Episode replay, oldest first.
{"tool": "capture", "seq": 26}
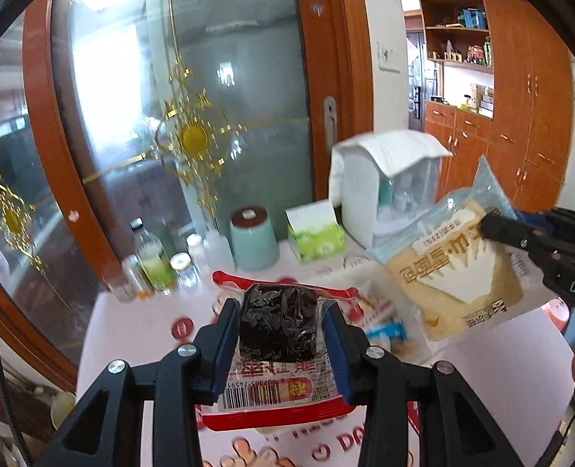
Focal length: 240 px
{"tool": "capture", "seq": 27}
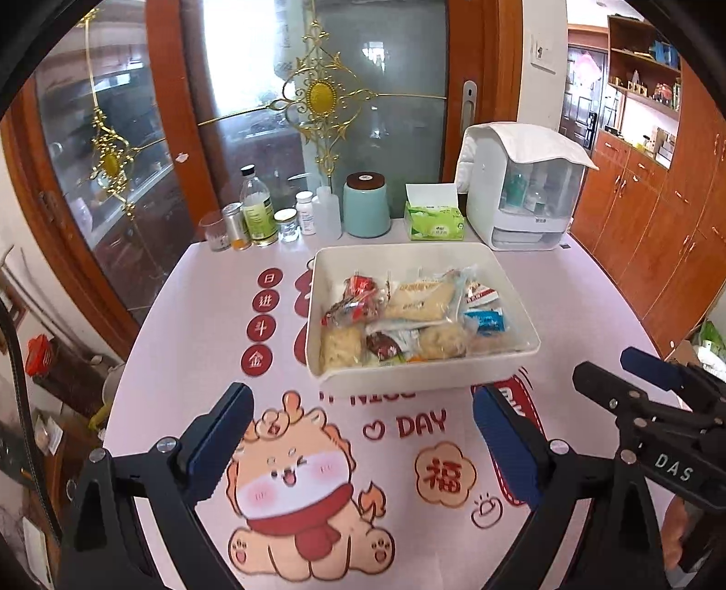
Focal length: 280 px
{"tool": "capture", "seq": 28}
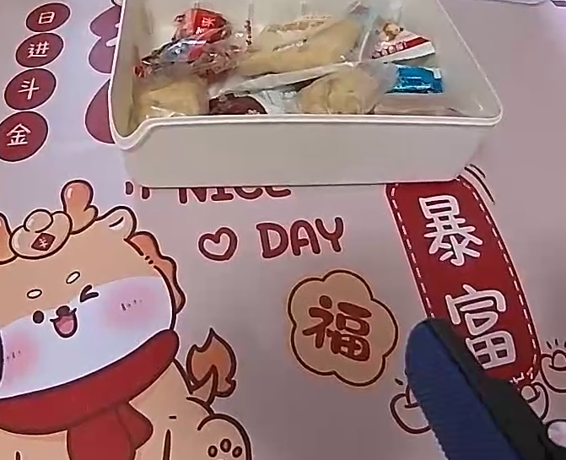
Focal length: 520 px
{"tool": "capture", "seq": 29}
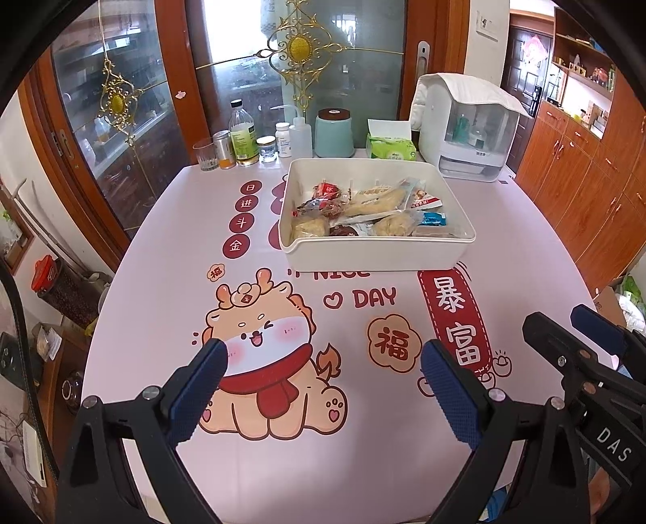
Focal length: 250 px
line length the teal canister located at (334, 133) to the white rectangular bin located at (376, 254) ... 40.0cm
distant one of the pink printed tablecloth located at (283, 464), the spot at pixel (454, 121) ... the spot at pixel (454, 121)
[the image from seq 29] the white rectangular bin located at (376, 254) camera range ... 36.6cm
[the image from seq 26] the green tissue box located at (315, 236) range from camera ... 59.4cm
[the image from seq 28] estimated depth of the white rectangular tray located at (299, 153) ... 38.9cm
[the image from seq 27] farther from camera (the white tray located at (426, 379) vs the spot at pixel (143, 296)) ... the spot at pixel (143, 296)
